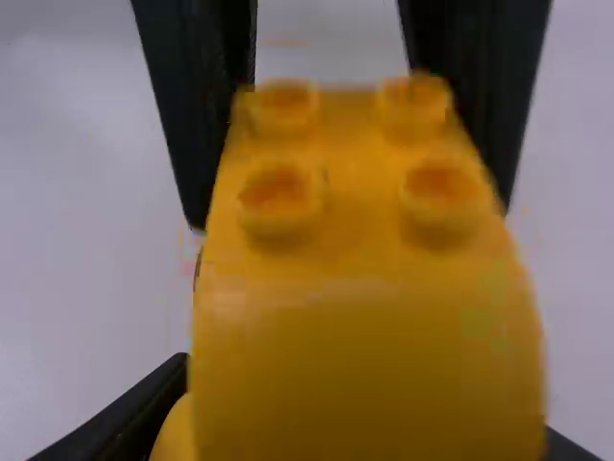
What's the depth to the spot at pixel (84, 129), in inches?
6.6 inches

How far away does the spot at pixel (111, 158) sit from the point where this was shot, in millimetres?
154 millimetres

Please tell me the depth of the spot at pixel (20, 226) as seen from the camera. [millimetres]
133 millimetres

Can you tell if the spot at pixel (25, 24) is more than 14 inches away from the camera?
No

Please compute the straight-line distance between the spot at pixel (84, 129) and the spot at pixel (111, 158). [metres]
0.028 metres

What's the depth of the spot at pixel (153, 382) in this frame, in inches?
3.0 inches

